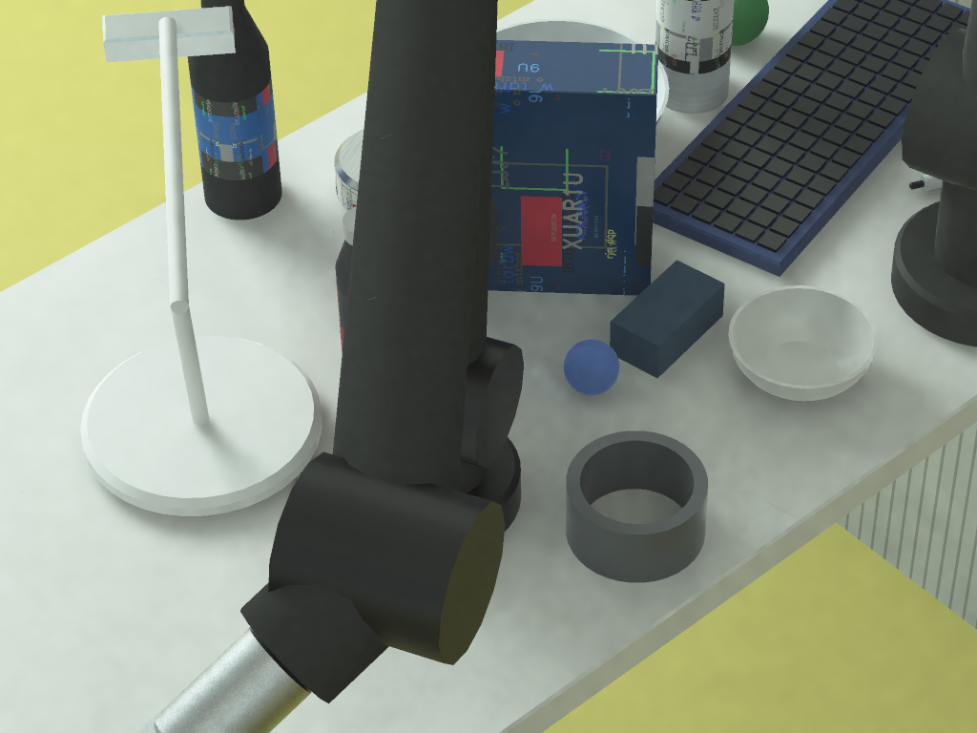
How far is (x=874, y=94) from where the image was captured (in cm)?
212.2

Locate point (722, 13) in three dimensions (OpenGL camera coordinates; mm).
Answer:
(181, 273, -2076)

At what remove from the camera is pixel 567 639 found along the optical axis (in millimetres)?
1754

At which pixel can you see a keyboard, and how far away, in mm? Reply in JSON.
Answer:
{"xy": [803, 131], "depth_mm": 2094}

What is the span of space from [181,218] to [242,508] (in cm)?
21.0

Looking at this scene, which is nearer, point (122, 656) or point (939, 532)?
point (122, 656)

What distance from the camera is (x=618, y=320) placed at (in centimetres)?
192.1

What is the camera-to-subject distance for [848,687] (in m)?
2.662

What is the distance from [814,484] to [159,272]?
522 millimetres

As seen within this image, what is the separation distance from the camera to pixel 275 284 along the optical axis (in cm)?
200.2

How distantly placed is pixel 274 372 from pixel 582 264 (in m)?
0.242

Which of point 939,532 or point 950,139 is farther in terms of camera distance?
point 939,532

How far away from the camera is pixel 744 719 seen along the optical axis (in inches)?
103.81

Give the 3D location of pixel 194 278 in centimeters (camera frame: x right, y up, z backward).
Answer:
(-22.0, 6.6, -200.9)

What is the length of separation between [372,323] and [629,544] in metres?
0.454

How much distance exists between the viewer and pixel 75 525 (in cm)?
183.3

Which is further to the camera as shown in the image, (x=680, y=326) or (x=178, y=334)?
(x=680, y=326)

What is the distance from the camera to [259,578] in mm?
1796
